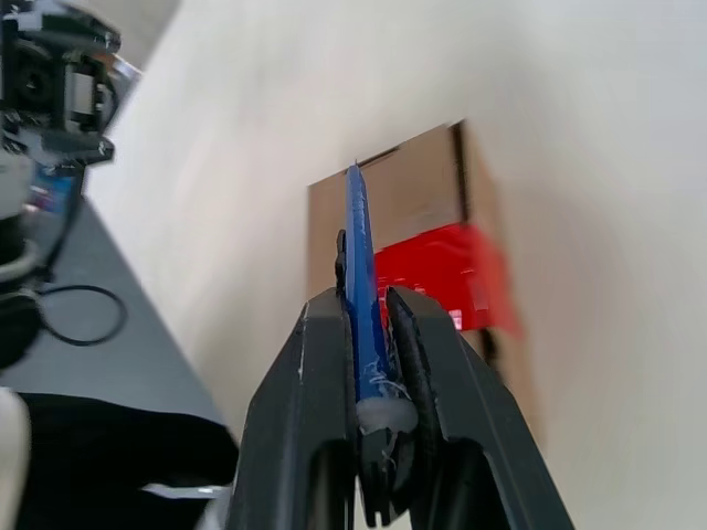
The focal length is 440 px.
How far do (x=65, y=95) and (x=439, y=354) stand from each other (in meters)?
0.22

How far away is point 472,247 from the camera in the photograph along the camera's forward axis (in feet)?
0.53

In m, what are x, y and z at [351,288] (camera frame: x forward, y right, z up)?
(0.084, 0.002, -0.004)

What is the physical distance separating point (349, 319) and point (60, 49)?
21.1 cm

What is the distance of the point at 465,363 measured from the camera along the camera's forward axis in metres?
0.07

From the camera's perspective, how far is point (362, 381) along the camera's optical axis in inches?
2.63

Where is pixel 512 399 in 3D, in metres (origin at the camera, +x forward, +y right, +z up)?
(0.063, 0.025, -0.019)

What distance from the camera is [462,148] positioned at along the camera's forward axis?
182mm

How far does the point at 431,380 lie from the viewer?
0.207 feet

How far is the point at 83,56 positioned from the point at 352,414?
22.5 centimetres

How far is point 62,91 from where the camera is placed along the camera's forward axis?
8.12 inches

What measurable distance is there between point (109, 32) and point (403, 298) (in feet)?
0.69

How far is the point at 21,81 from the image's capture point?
19.7cm

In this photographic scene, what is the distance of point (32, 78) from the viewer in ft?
0.65

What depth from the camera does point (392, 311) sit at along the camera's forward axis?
8.5 cm

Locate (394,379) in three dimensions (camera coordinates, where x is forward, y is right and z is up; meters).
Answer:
(0.069, 0.008, -0.018)
